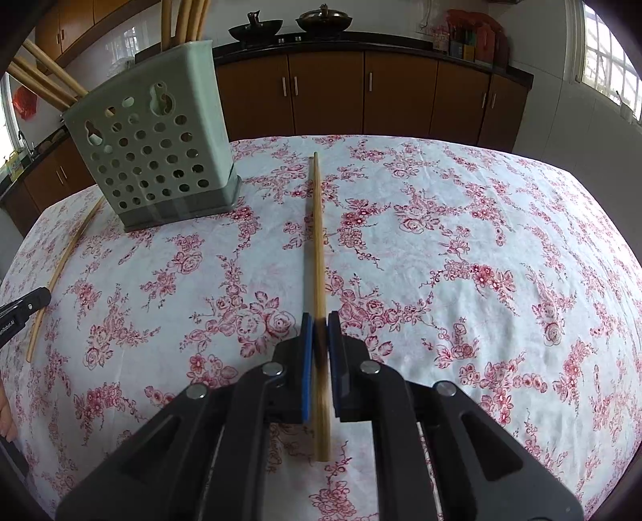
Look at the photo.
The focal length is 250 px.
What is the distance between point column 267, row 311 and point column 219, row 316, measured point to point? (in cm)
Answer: I get 3.0 cm.
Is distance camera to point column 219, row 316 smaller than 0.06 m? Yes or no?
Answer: no
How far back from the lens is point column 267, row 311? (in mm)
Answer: About 137 mm.
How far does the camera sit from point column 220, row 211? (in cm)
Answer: I'd say 19.6 cm.
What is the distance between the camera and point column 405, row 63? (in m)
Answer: I'd say 0.908 m.
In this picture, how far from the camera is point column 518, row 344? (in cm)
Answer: It's 11.0 cm away.
